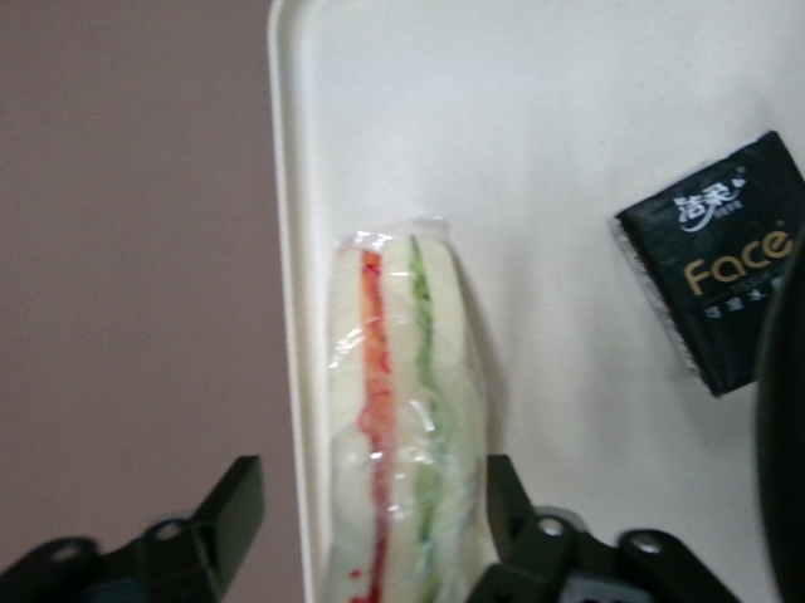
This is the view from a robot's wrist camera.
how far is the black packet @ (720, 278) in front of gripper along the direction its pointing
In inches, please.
0.4 in

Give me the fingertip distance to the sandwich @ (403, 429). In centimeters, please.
1.5 cm

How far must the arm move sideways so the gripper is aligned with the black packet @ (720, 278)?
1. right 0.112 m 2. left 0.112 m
1

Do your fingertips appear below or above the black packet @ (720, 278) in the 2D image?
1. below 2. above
1

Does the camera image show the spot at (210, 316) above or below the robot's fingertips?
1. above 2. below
1

